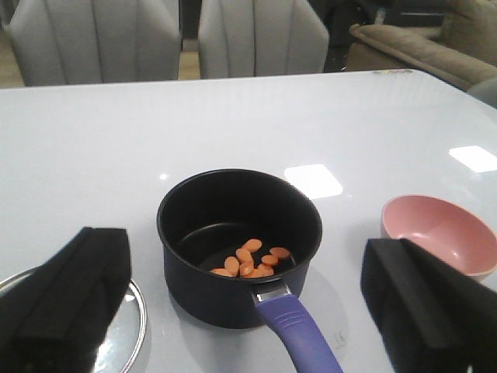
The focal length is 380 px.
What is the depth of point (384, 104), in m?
0.896
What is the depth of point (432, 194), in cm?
61.2
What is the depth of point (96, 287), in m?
0.082
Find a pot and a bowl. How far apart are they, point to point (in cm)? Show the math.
Pot: pixel (220, 209), depth ≈ 48.5 cm
Bowl: pixel (447, 231), depth ≈ 49.8 cm
Difference in the image plane ≈ 29.6 cm
Depth difference = 49.8 - 48.5 = 1.3 cm
Straight-line distance = √(difference in the image plane² + depth difference²) = √(29.6² + 1.3²) = 29.6 cm
